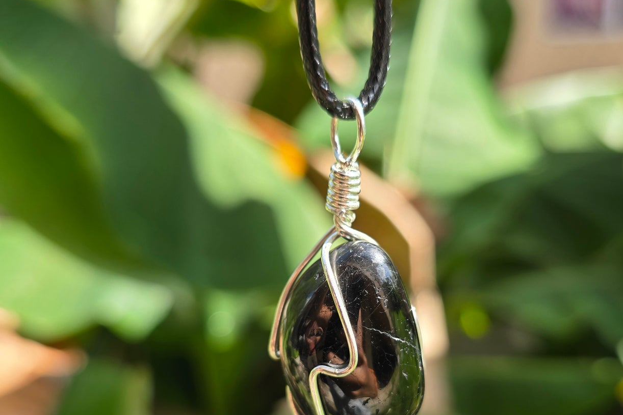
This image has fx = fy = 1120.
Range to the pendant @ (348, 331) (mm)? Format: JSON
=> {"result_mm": 129}
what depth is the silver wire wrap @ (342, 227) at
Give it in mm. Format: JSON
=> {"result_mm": 134}
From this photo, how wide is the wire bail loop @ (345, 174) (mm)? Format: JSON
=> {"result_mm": 3}
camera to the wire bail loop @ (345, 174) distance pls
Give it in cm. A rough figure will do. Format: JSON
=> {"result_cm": 13}
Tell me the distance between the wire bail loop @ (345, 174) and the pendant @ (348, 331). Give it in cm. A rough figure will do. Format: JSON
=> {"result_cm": 2}
